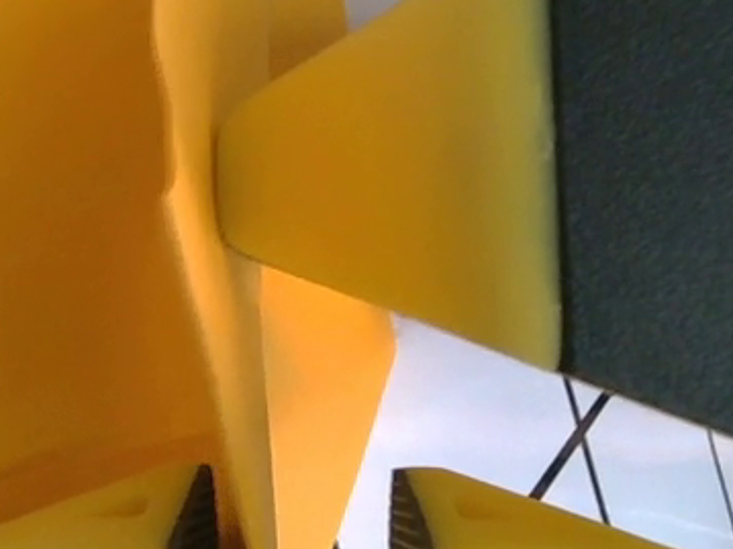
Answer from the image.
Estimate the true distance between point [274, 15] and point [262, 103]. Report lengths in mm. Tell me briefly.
The 3D distance between point [274, 15] and point [262, 103] comes to 64 mm.
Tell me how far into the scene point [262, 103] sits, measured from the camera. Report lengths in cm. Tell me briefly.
Measured from the camera, point [262, 103] is 8.2 cm away.
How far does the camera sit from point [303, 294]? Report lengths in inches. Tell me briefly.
Point [303, 294] sits 5.4 in from the camera.
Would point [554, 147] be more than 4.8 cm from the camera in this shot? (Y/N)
Y
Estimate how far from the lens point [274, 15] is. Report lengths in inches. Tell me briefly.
Point [274, 15] has a depth from the camera of 5.5 in.
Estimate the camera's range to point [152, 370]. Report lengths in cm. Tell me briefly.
From the lens, point [152, 370] is about 11.1 cm away.
